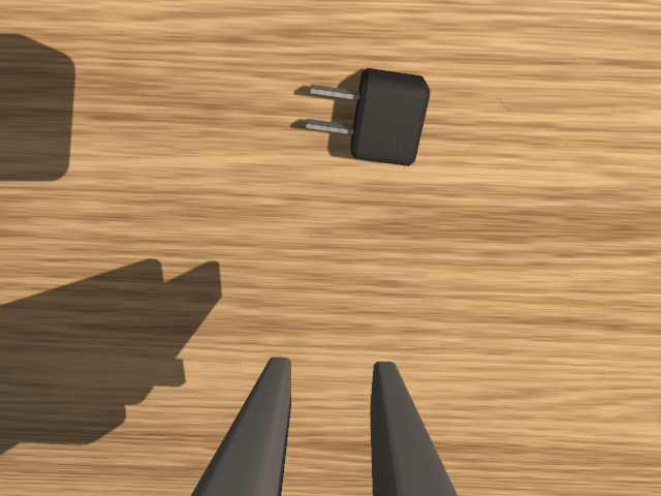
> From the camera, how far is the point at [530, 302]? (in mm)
263 mm.
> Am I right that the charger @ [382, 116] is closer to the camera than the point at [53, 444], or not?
Yes.
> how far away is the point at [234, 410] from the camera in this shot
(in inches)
11.8 in.
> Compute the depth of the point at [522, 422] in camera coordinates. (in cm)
29.9 cm.
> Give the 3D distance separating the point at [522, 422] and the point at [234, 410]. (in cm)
14.7 cm.
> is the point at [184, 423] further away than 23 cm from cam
Yes.
